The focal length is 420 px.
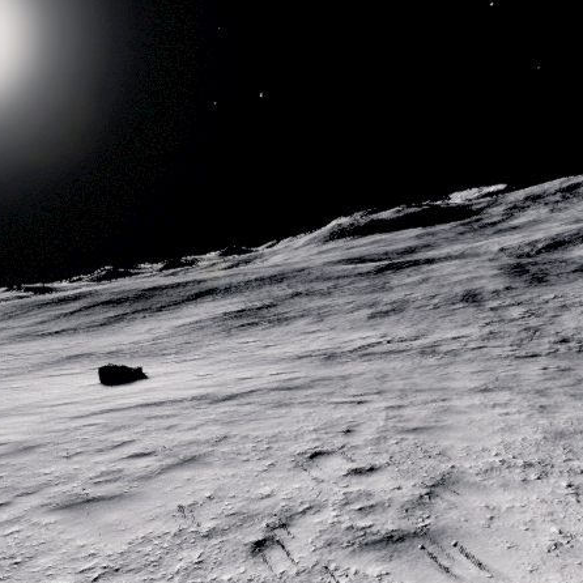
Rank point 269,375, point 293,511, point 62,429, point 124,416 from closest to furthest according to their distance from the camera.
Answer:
1. point 293,511
2. point 62,429
3. point 124,416
4. point 269,375

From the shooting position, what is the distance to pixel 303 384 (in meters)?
13.9

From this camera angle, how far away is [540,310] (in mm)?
27879

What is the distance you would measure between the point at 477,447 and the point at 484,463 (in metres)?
0.74

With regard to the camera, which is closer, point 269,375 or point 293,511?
point 293,511

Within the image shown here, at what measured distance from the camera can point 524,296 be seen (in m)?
33.3

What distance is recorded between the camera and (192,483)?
5969 millimetres

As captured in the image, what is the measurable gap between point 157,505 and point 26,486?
261 cm

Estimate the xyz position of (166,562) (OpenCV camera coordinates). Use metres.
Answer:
(-1.27, 2.76, 3.95)

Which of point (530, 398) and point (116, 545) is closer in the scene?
point (116, 545)

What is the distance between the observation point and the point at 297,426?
8.70 m

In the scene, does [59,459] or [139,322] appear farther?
[139,322]

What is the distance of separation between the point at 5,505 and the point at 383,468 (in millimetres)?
5520

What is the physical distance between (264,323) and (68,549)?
33157 mm

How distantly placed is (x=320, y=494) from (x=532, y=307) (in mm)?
28549

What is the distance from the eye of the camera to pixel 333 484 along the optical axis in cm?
567

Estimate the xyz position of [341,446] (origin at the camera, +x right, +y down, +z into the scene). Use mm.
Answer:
(893, 2811, 7278)

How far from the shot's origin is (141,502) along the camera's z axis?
17.7 ft

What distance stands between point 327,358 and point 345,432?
11.7 meters

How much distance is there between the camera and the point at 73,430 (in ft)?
31.6

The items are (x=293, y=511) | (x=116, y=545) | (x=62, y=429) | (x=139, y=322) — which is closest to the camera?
(x=116, y=545)

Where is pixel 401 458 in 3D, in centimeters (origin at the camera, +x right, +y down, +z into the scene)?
(177, 272, 655)

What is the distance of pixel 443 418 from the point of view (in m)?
8.77
